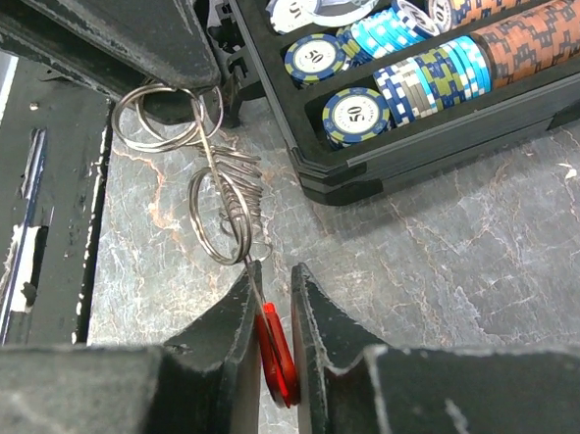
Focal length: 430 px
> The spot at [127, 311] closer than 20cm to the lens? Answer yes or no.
no
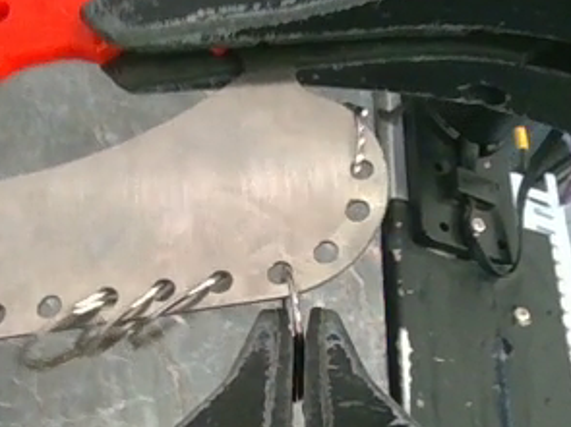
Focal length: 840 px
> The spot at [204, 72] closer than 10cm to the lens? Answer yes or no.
no
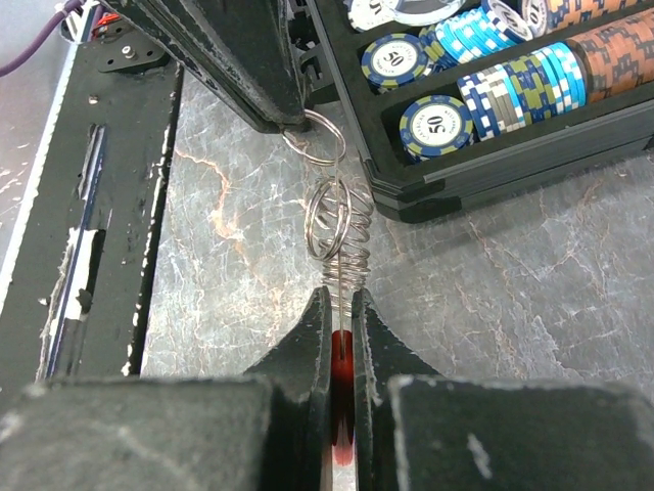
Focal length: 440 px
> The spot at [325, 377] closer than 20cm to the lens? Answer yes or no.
yes
